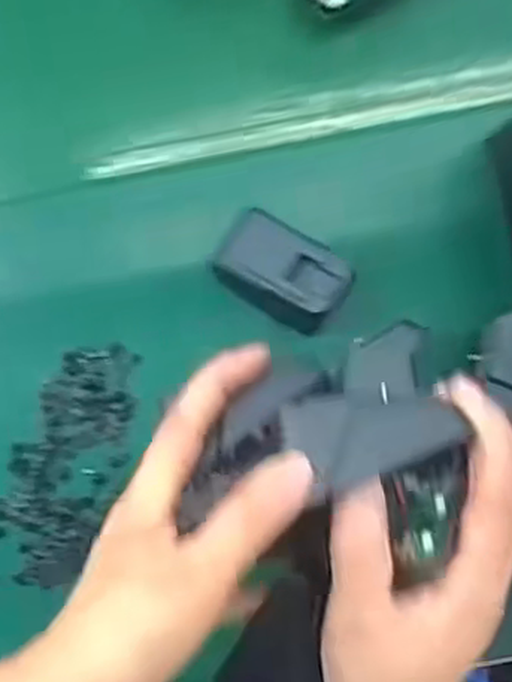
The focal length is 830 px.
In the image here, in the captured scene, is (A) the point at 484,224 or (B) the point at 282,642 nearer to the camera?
(B) the point at 282,642

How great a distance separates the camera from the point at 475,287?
0.487m

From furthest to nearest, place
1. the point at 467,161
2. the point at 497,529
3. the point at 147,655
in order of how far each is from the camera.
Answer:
the point at 467,161 > the point at 497,529 > the point at 147,655

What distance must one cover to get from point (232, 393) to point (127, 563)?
0.081 metres

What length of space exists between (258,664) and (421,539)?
0.096 meters

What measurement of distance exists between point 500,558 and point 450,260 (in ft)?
0.745

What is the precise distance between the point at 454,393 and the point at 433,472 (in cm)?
3.6

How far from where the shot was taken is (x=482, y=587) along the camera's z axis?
0.976ft

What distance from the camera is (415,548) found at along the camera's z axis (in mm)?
298

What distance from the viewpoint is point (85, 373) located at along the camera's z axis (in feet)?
1.458

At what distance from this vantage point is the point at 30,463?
0.435 metres

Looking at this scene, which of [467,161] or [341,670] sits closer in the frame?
[341,670]

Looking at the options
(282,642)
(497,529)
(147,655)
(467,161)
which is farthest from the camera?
(467,161)

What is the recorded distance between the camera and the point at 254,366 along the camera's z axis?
32.3cm

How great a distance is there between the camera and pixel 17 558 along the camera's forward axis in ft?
1.415

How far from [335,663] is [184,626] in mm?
72

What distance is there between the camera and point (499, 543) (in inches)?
11.67

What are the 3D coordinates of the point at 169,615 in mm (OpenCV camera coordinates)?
(-28, 90, 260)

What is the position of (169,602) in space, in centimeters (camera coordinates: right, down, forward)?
(-2.8, 8.5, 25.9)

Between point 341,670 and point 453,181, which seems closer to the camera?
point 341,670

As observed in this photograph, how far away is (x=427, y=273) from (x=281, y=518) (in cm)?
24.9

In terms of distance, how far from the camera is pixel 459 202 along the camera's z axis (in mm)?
483

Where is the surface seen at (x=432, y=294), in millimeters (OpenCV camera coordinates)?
(97, -23, 495)
